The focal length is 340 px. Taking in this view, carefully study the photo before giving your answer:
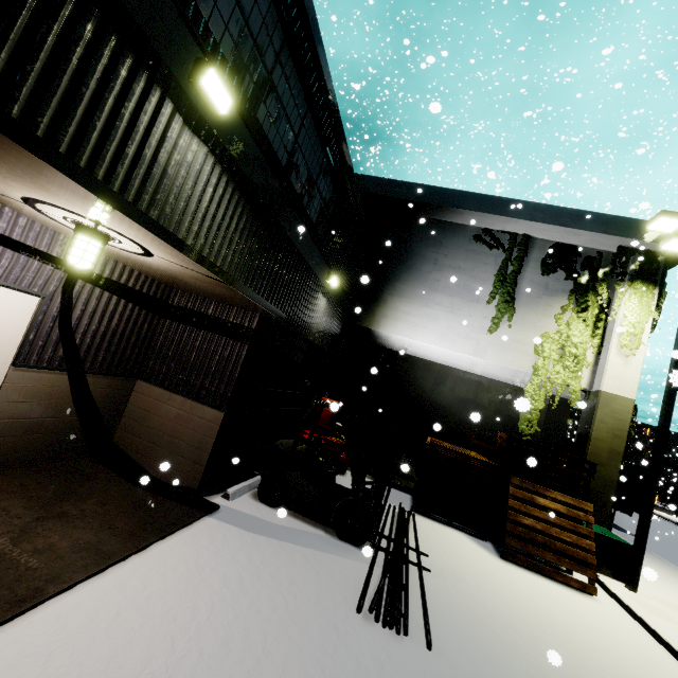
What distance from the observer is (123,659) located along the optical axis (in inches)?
110

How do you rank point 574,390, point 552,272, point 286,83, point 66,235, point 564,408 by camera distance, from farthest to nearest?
point 564,408
point 552,272
point 574,390
point 286,83
point 66,235

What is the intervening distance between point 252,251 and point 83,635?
4795 mm

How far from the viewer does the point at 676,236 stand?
10.0 meters

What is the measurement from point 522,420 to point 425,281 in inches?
236

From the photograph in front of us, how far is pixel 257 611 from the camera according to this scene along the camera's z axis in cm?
379

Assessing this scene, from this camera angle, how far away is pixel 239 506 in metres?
6.18

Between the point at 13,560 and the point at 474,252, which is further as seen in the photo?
the point at 474,252

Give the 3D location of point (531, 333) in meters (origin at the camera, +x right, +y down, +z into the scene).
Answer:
(6.82, -0.21, 12.02)

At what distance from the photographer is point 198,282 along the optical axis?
16.2 feet

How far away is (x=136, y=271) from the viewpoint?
590cm

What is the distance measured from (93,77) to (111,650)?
4.69 metres

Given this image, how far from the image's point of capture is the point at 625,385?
35.1ft

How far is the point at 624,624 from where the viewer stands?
659cm

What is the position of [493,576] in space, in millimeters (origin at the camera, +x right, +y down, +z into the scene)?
(3083, 4757, 6781)

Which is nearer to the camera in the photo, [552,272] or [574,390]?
[574,390]

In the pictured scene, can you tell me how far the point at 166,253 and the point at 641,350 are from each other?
13.6m

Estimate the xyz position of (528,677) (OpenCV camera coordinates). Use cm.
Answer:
(234, 418, 419)

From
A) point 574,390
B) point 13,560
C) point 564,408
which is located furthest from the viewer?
point 564,408

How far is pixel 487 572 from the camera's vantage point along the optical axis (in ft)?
22.7

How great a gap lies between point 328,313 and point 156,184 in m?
7.01

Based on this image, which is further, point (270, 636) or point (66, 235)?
point (66, 235)

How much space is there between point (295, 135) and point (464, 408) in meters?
13.6
